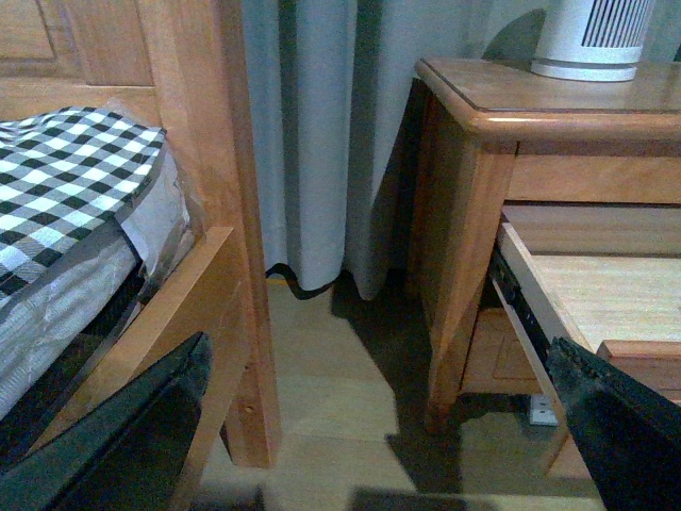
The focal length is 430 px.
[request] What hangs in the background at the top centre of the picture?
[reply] It is a curtain of bluish-grey fabric.
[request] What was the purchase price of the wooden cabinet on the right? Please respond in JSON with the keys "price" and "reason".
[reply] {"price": null, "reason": "The purchase price cannot be determined from the photograph."}
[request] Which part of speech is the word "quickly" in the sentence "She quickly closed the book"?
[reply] An adverb.
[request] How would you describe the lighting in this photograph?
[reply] The lighting is rather dim, with noticeable shadows near the floor.
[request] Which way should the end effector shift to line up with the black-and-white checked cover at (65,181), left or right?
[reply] left
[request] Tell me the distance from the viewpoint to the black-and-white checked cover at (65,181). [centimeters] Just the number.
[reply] 25.9
